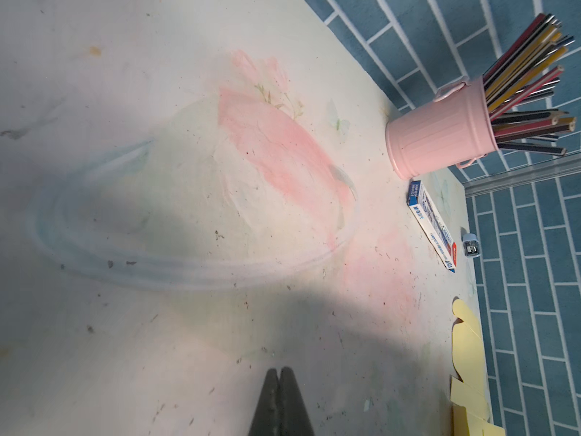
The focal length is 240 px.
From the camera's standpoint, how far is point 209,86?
184mm

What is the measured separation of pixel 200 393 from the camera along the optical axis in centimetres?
13.6

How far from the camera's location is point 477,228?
29.30 inches

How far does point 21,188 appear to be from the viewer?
0.10 metres

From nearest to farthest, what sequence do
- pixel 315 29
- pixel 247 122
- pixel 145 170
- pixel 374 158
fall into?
pixel 145 170, pixel 247 122, pixel 315 29, pixel 374 158

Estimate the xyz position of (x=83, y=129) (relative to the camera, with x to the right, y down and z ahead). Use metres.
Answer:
(-0.107, -0.043, 0.125)

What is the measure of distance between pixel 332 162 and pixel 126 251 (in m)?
0.22

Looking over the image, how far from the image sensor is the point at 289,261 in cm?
20.6

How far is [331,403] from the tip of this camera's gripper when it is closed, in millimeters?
158

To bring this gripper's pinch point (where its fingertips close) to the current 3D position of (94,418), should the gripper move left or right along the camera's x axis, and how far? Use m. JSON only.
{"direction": "left", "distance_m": 0.085}

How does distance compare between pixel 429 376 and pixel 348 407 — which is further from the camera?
pixel 429 376

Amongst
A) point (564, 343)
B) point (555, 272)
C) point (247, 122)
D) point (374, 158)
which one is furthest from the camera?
point (555, 272)

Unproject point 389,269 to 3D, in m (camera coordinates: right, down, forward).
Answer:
(0.131, 0.066, 0.329)

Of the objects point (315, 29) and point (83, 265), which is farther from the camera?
point (315, 29)

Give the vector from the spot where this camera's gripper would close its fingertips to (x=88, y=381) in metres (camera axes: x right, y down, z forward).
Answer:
(-0.088, 0.012, 0.014)

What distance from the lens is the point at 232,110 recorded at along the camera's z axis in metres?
0.20

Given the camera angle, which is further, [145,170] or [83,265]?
[145,170]

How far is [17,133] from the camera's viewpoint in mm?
107

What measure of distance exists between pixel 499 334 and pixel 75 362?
0.87 m

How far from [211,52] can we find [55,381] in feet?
0.69

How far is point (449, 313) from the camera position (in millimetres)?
466

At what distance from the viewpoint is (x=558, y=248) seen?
61.7 cm

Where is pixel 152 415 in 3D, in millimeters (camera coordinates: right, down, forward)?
(-72, 97, 117)

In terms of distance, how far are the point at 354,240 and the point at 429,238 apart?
0.769 feet

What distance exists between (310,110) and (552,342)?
0.76 meters

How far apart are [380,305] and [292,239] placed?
6.21 inches

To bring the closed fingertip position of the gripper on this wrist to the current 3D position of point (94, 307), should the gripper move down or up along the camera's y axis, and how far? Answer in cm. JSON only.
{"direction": "up", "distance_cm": 1.8}
